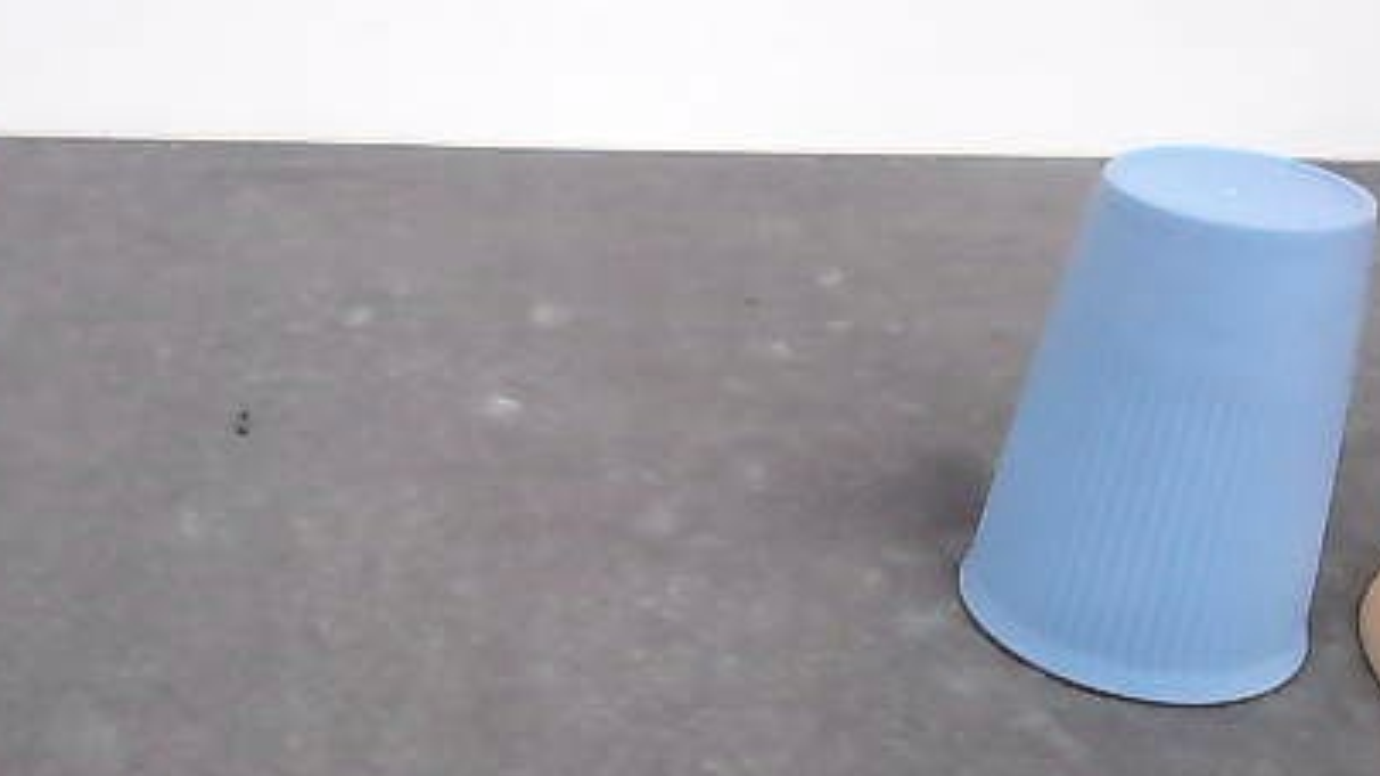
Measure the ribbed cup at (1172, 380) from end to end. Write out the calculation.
Actual span ~ 12.5 cm
Endpoints: (1120, 691), (1212, 148)
Span in the image = sqrt((1212 - 1120)**2 + (691 - 148)**2) = 551 px
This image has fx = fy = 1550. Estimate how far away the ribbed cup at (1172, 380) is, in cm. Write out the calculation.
Distance = focal length * actual span / span in the image = 1550 * 12.5 / 551 = 35.2 cm
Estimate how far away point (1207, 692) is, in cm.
36.2
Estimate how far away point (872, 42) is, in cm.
70.1
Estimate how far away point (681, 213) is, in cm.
64.4
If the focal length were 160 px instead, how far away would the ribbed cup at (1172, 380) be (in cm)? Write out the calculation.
Distance = focal length * actual span / span in the image = 160 * 12.5 / 551 = 3.6 cm
